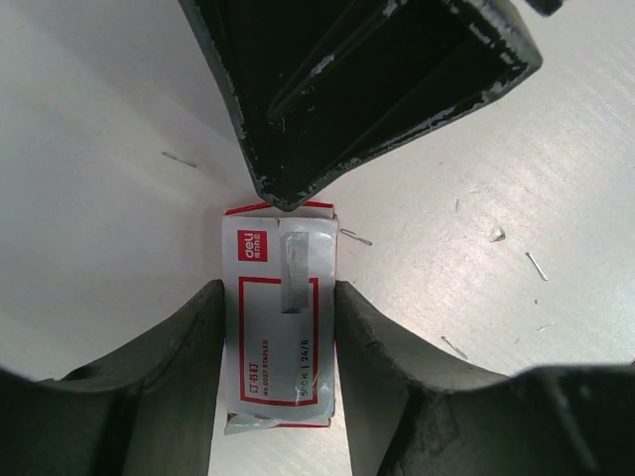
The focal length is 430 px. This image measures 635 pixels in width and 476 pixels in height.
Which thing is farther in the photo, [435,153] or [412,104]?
[435,153]

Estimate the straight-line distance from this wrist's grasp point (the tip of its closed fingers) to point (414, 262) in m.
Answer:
0.049

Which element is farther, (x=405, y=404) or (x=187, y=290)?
(x=187, y=290)

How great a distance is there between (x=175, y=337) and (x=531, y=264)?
12.7 centimetres

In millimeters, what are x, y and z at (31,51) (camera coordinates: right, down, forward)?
(-98, -64, 138)

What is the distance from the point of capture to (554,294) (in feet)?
0.524

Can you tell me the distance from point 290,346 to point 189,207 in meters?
0.059

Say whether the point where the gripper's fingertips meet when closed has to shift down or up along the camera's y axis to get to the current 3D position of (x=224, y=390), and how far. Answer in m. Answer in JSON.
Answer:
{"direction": "down", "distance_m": 0.037}

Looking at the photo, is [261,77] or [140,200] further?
[140,200]

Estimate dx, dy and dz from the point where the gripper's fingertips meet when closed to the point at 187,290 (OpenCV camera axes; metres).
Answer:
(-0.034, 0.000, 0.003)

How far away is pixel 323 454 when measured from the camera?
6.40 inches

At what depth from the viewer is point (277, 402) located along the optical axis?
140 millimetres

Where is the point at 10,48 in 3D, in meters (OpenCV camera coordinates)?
(-0.105, -0.065, 0.138)

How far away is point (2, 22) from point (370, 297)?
0.158 meters

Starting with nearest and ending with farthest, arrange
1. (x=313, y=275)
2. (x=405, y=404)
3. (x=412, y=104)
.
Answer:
(x=405, y=404) → (x=412, y=104) → (x=313, y=275)

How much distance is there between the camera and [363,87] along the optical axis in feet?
0.299

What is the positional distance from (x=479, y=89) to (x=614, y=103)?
0.352ft

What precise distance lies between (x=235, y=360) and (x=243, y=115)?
0.081 meters

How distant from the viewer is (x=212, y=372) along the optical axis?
4.42 inches

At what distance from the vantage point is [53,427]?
0.041 m

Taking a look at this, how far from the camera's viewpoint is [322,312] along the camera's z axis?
13.8 cm

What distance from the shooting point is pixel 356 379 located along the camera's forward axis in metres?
0.099

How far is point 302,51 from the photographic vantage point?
0.287ft

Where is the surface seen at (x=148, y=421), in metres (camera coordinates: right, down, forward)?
(-0.024, 0.026, 0.059)

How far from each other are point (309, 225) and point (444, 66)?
0.218 feet

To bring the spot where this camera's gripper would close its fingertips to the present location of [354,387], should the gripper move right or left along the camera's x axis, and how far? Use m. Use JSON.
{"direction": "right", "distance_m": 0.022}

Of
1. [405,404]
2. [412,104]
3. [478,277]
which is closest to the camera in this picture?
[405,404]
